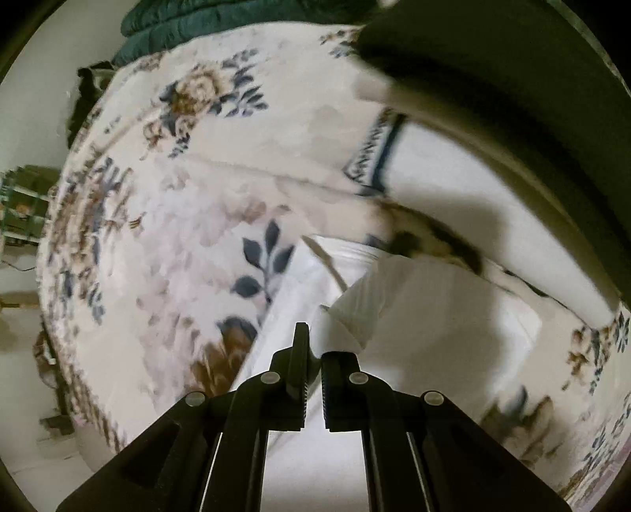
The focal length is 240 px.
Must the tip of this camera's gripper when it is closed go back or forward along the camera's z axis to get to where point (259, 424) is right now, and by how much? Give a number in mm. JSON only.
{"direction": "back", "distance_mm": 73}

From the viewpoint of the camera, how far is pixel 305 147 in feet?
0.637

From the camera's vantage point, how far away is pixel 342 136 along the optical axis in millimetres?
188

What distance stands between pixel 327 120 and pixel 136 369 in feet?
1.131

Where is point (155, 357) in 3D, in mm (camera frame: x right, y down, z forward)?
(-177, 97, 200)

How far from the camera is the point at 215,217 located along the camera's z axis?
0.204 meters

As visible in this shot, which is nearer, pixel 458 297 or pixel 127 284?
pixel 458 297

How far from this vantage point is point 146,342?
0.203m

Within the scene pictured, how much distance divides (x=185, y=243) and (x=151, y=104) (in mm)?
305

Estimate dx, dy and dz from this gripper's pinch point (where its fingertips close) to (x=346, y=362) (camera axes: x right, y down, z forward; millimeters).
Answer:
(10, 3, -36)

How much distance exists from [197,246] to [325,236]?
12.0 centimetres

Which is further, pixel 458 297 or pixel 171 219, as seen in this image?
pixel 171 219

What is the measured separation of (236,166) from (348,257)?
0.138 metres

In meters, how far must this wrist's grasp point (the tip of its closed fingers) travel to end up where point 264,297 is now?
0.077

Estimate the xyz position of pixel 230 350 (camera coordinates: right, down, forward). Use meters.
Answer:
(-0.079, 0.073, 0.192)

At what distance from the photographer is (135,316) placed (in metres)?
0.209

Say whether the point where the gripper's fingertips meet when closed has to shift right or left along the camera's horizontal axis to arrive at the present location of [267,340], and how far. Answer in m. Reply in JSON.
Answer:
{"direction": "left", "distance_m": 0.045}

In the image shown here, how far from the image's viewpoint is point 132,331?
208mm

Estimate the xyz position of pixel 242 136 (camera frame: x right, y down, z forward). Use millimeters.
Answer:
(-80, -135, 210)

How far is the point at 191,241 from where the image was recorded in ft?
0.674

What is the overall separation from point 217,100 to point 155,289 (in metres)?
0.244

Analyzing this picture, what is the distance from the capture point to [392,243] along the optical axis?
18.0cm

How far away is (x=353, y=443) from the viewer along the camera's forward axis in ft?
0.575

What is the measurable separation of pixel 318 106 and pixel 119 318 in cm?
33.3
